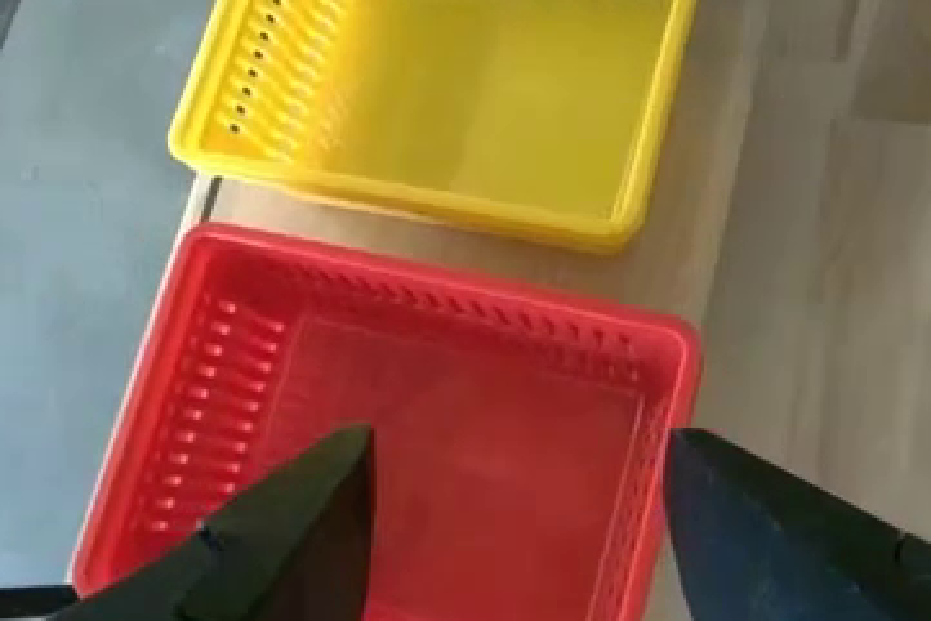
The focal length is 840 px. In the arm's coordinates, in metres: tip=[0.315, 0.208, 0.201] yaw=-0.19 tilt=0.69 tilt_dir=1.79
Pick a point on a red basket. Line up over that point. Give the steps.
Red basket: at (401, 470)
Where the gripper would land: (673, 526)
Error right in the picture ≈ -0.094 m
Error up in the picture ≈ 0.021 m
Picture right, in the arm's axes = (cos(yaw), sin(yaw)) = (cos(-0.19), sin(-0.19)) = (0.982, -0.189)
Picture up, in the arm's axes = (-sin(yaw), cos(yaw)) = (0.189, 0.982)
Move = error right × picture right + error up × picture up = -0.094 × (0.982, -0.189) + 0.021 × (0.189, 0.982) = (-0.088, 0.038) m
New position = tip + move = (0.315, 0.208) + (-0.088, 0.038) = (0.227, 0.246) m
Distance to move = √((-0.088)² + 0.038²) = 0.096 m
Lined up before moving (within 0.02 m)? 0.096 ≥ 0.02, so no
